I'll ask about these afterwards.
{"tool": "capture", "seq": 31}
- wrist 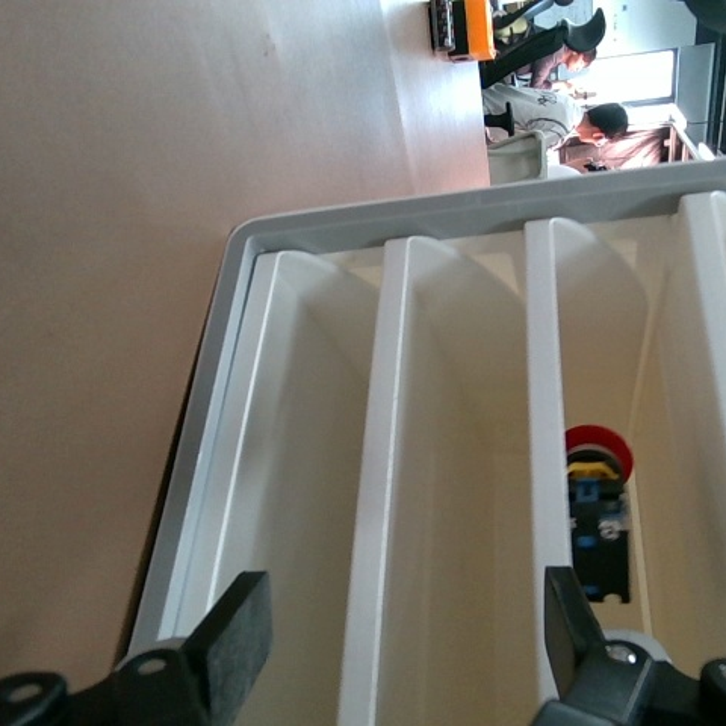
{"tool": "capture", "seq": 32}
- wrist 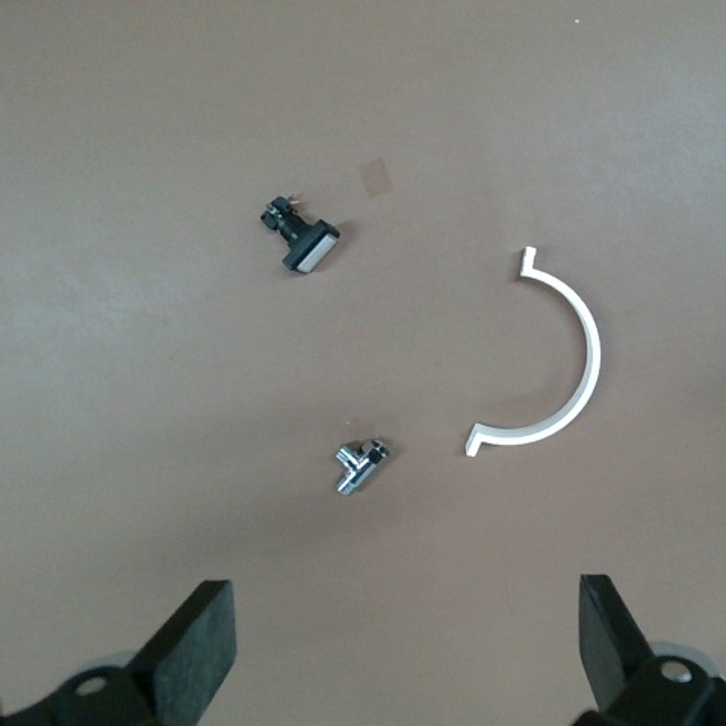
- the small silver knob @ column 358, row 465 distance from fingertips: 38.5 cm
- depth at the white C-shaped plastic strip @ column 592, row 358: 52.7 cm
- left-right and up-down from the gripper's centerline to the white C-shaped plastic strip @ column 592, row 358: right by 14.1 cm and up by 4.1 cm
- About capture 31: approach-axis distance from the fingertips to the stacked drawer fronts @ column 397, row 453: 7.3 cm
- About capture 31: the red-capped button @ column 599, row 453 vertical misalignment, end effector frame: up by 1.9 cm
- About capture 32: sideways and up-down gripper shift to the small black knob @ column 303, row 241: left by 11.4 cm and up by 14.3 cm
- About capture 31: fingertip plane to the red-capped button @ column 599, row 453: 9.0 cm
